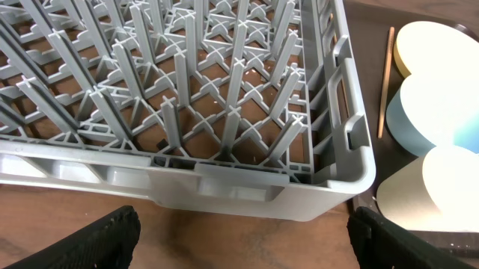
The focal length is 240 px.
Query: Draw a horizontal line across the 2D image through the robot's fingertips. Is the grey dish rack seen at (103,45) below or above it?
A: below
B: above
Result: B
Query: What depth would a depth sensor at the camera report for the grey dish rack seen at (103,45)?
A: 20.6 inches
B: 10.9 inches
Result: B
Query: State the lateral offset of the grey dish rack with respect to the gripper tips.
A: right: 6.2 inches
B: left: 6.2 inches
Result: B
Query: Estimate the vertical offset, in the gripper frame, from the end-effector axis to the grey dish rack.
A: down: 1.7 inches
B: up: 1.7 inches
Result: B
